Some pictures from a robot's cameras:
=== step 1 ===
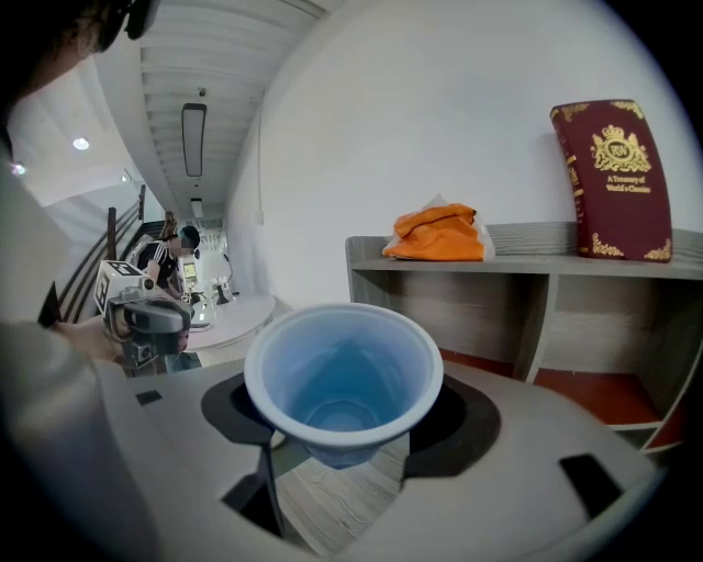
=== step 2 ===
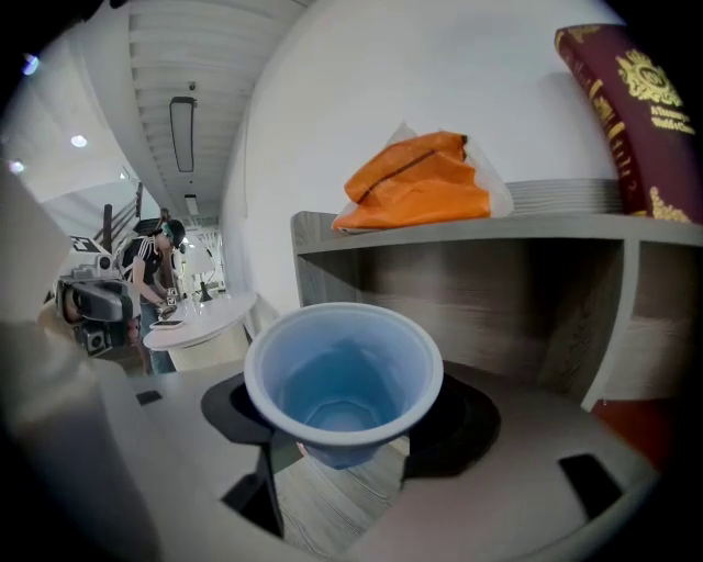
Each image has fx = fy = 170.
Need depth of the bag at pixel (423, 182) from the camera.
Approx. 13 cm
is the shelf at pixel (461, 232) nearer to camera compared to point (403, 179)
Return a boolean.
True
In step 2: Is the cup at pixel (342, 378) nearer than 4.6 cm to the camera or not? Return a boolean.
False
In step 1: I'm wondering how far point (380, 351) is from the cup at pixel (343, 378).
Approx. 4 cm
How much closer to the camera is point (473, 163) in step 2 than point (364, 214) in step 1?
36 cm
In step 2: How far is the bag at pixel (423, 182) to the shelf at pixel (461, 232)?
Approx. 7 cm
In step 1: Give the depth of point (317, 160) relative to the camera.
Approx. 55 cm
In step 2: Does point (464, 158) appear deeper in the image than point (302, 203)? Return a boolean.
False
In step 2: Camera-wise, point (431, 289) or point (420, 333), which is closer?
Point (420, 333)
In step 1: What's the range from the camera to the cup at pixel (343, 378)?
Approx. 11 cm
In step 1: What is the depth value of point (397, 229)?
Approx. 26 cm
